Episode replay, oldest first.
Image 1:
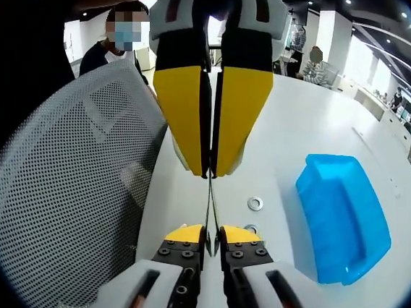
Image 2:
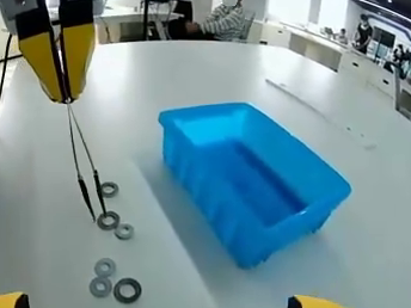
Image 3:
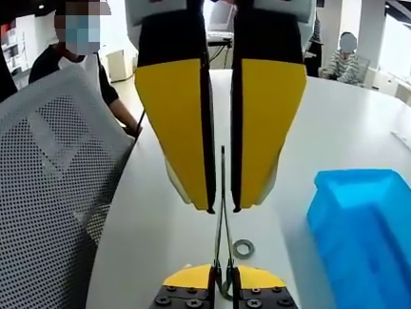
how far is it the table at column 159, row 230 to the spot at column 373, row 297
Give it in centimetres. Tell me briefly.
Somewhere around 18.0 centimetres.
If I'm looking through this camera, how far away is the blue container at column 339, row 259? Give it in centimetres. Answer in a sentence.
It's 10.9 centimetres away.
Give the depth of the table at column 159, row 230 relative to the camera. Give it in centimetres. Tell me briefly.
17.5 centimetres.
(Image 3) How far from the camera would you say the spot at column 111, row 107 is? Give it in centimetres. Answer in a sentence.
The depth is 75.6 centimetres.
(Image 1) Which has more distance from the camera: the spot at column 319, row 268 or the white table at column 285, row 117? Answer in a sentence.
It's the white table at column 285, row 117.
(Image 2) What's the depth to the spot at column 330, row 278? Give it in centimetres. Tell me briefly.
About 18.1 centimetres.
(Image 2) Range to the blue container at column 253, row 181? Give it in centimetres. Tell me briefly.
About 26.6 centimetres.
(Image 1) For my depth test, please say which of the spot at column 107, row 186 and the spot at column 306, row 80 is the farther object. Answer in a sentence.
The spot at column 306, row 80 is further.
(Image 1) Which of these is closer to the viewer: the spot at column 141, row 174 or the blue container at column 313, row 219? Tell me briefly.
Going with the blue container at column 313, row 219.
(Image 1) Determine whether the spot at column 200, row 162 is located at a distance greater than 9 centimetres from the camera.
No
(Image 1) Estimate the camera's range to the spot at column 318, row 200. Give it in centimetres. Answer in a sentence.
It's roughly 13.2 centimetres from the lens.
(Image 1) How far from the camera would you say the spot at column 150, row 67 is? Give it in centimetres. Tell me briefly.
348.4 centimetres from the camera.
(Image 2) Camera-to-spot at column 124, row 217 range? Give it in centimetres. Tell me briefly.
Somewhere near 20.0 centimetres.
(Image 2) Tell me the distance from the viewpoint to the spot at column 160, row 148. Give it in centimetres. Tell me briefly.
Estimated at 29.1 centimetres.
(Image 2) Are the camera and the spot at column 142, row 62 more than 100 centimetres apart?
No
